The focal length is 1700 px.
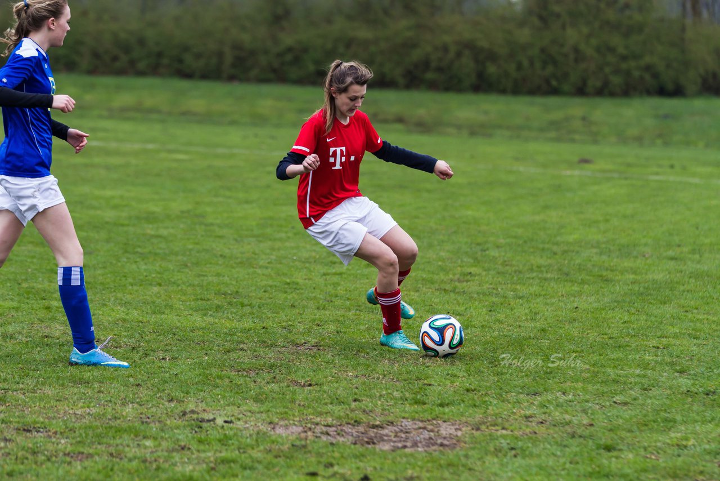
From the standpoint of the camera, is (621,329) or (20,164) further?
(621,329)

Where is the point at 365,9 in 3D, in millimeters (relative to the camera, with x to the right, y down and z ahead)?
(264, -10304, 75875)

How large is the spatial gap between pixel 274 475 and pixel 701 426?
2.50 metres

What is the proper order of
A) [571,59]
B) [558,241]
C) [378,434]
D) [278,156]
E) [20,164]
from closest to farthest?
[378,434] < [20,164] < [558,241] < [278,156] < [571,59]

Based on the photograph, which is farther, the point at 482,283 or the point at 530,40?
the point at 530,40

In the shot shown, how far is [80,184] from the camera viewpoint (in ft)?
93.3

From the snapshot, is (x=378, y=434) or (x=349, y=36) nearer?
(x=378, y=434)

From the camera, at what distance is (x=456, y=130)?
5566cm

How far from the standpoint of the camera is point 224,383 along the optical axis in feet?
33.1

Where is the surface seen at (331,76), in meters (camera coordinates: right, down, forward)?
(-0.20, -1.11, 11.50)

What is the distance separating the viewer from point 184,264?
17.6m

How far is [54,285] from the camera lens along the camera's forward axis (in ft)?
50.3

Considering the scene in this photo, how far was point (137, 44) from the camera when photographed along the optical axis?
250 ft

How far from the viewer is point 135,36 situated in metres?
76.1

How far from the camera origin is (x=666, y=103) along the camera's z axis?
62.6 metres

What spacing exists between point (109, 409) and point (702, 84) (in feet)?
201

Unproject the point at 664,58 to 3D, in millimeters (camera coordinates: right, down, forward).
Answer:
(12031, -7165, 67000)

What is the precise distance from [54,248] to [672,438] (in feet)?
13.6

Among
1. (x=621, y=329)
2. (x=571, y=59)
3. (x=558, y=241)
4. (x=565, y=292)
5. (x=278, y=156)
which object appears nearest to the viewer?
(x=621, y=329)

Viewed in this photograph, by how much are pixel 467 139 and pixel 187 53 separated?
28.1 metres

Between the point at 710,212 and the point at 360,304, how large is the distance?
11.9 m

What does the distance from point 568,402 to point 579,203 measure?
17458 millimetres

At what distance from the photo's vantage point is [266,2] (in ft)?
254
